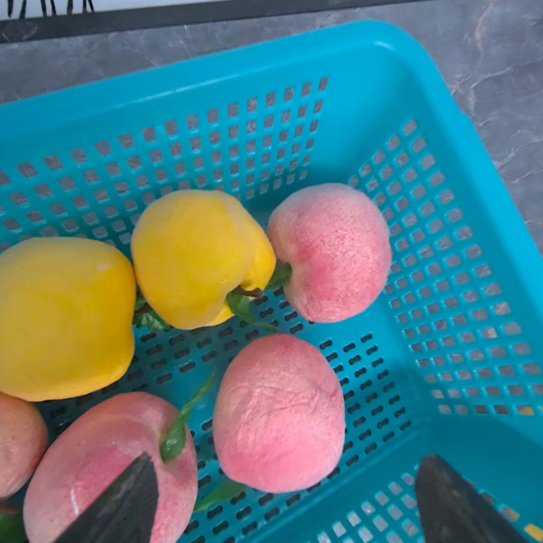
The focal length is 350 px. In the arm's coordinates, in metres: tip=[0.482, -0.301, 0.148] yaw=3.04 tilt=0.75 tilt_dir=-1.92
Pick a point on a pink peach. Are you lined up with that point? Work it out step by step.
Pink peach: at (280, 401)
Going straight down, the gripper lands at: (251, 427)
Offset right in the image ≈ 0.013 m
Offset up in the image ≈ 0.011 m
Image right, in the arm's axes = (cos(yaw), sin(yaw)) = (cos(3.04), sin(3.04)) = (-0.995, 0.101)
Image up, in the arm's axes = (-sin(yaw), cos(yaw)) = (-0.101, -0.995)
Move = offset right × image right + offset up × image up = 0.013 × (-0.995, 0.101) + 0.011 × (-0.101, -0.995) = (-0.014, -0.010) m
Target = tip + move = (0.482, -0.301) + (-0.014, -0.010) = (0.468, -0.311) m
Distance to move = √((-0.014)² + (-0.010)²) = 0.017 m
Lined up (within 0.02 m)? 0.017 < 0.02, so yes
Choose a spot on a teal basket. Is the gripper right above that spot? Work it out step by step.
Teal basket: at (466, 368)
Going straight down, the gripper lands at: (251, 427)
Offset right in the image ≈ 0.132 m
Offset up in the image ≈ 0.025 m
Image right, in the arm's axes = (cos(yaw), sin(yaw)) = (cos(3.04), sin(3.04)) = (-0.995, 0.101)
Image up, in the arm's axes = (-sin(yaw), cos(yaw)) = (-0.101, -0.995)
Move = offset right × image right + offset up × image up = 0.132 × (-0.995, 0.101) + 0.025 × (-0.101, -0.995) = (-0.134, -0.012) m
Target = tip + move = (0.482, -0.301) + (-0.134, -0.012) = (0.348, -0.313) m
Distance to move = √((-0.134)² + (-0.012)²) = 0.135 m
Lined up (within 0.02 m)? 0.135 ≥ 0.02, so no
